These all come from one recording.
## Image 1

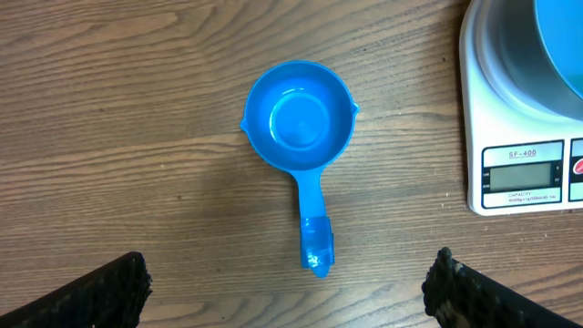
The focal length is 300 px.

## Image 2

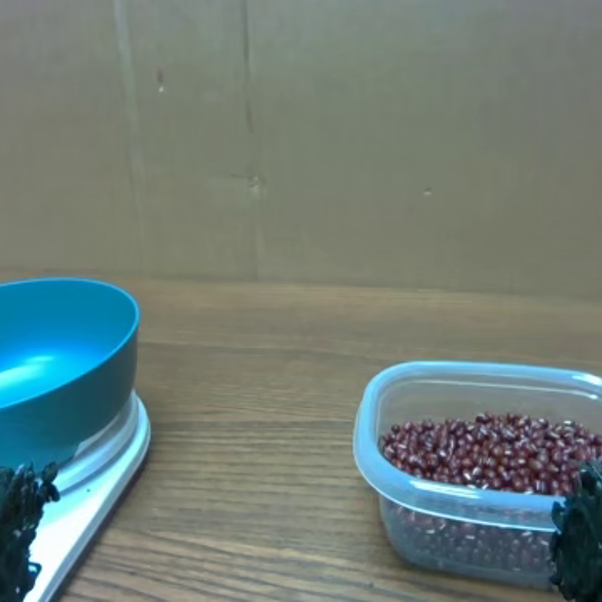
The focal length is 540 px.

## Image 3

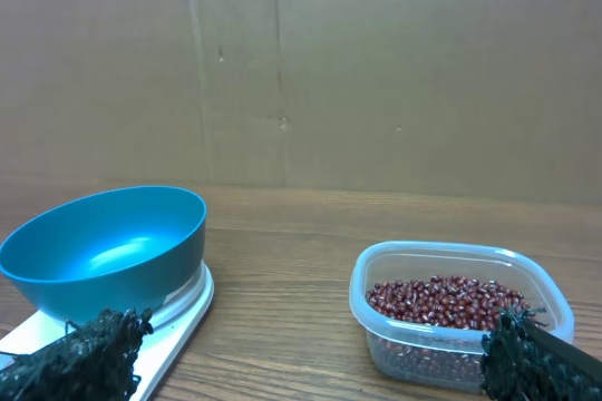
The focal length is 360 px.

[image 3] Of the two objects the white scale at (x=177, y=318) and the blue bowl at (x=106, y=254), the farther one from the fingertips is the blue bowl.
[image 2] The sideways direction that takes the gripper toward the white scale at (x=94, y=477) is left.
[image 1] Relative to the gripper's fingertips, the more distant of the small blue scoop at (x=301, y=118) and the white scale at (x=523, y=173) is the white scale.
